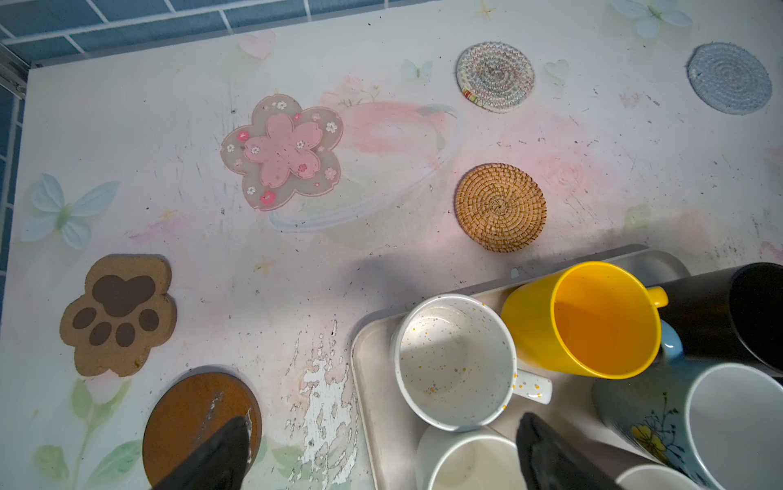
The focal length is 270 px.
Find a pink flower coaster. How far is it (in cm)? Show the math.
Pixel: (278, 152)
Edge pixels: (226, 166), (342, 131)
Size in pixels = sqrt((342 - 226)^2 + (166 - 131)^2) = 121 px
Actual size: about 15.0 cm
Depth = focal length * actual size / size in pixels = 270 * 15.0 / 121 = 33.5 cm
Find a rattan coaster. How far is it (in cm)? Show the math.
Pixel: (498, 201)
Edge pixels: (462, 179), (538, 234)
Size in pixels = sqrt((538 - 462)^2 + (234 - 179)^2) = 94 px
Actual size: about 10.7 cm
Depth = focal length * actual size / size in pixels = 270 * 10.7 / 94 = 30.7 cm
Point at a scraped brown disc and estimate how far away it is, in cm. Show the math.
Pixel: (208, 399)
Edge pixels: (144, 435), (260, 415)
Size in pixels = sqrt((260 - 144)^2 + (435 - 415)^2) = 118 px
Actual size: about 11.5 cm
Depth = focal length * actual size / size in pixels = 270 * 11.5 / 118 = 26.3 cm
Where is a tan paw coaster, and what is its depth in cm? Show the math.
Pixel: (120, 320)
Edge pixels: (118, 255), (118, 374)
Size in pixels = 374 - 255 = 119 px
Actual size: about 12.1 cm
Depth = focal length * actual size / size in pixels = 270 * 12.1 / 119 = 27.5 cm
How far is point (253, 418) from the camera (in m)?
0.27
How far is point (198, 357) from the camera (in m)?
0.29
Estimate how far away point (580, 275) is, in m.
0.23
